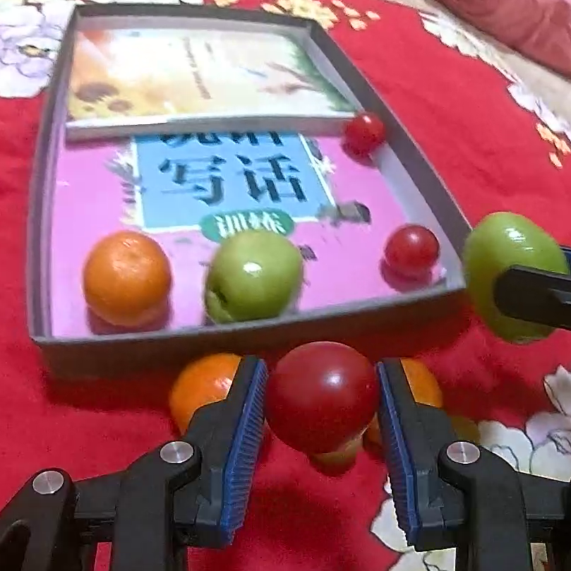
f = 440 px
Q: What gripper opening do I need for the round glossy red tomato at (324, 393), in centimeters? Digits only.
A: 2.9
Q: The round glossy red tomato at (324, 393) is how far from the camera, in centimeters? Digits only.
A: 10.3
